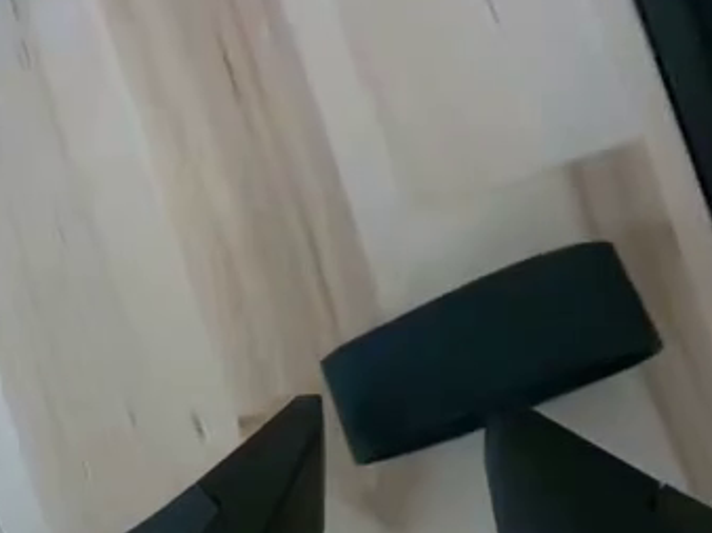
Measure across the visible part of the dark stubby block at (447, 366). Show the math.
Physical size ≈ 5.4 cm
Endpoints: (337, 411), (635, 290)
Size in the image = √((635 - 337)² + (411 - 290)²) = 322 px
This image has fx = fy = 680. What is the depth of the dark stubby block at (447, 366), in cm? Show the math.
Depth = focal length × physical size / size in the image = 680 × 5.4 / 322 = 11.4 cm
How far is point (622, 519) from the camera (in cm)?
6.7
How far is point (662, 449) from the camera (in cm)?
12.5
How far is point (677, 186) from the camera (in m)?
0.125
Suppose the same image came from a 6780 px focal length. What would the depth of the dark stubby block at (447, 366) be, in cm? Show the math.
Depth = focal length × physical size / size in the image = 6780 × 5.4 / 322 = 113.7 cm
